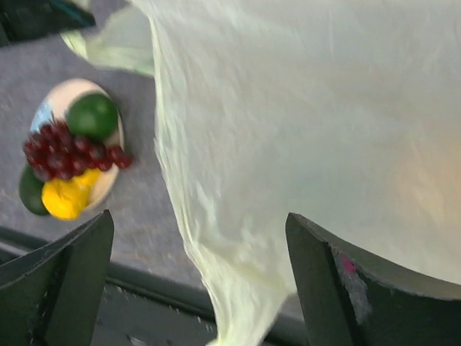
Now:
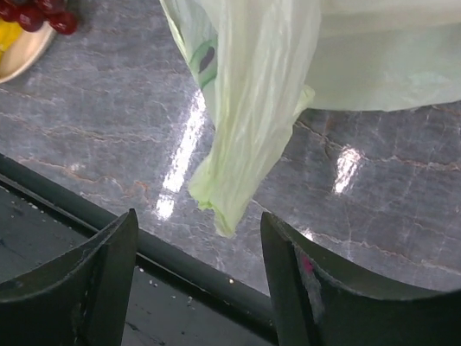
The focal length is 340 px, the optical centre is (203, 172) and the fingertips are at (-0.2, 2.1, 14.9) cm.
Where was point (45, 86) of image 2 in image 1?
[117, 202]
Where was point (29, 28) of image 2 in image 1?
[104, 170]
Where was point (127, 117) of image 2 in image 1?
[170, 211]
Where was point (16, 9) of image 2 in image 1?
[97, 162]
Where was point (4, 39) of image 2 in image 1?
[91, 179]
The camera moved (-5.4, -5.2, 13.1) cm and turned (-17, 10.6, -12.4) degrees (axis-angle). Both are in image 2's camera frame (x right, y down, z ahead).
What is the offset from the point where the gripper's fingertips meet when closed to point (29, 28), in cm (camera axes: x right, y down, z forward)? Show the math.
Same point in image 1: (104, 170)
Lens distortion: small, but the shift is too small to rely on once the turn is undone
Estimated depth ~ 26.6 cm
Right of the camera ~ -13.8 cm
Down from the camera ~ -11.5 cm
Offset = (right, down, depth) - fingertips = (-13.8, -11.5, 26.6) - (-0.2, 2.1, 14.9) = (-13.6, -13.6, 11.7) cm
Between the fingers? no
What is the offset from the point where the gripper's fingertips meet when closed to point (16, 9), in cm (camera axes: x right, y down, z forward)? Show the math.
Same point in image 1: (97, 162)
Lens distortion: small, but the shift is too small to rely on once the turn is undone
Estimated depth ~ 25.6 cm
Right of the camera ~ -14.3 cm
Down from the camera ~ -12.5 cm
Offset = (right, down, depth) - fingertips = (-14.3, -12.5, 25.6) - (-0.2, 2.1, 14.9) = (-14.1, -14.6, 10.7) cm
Between the fingers? no
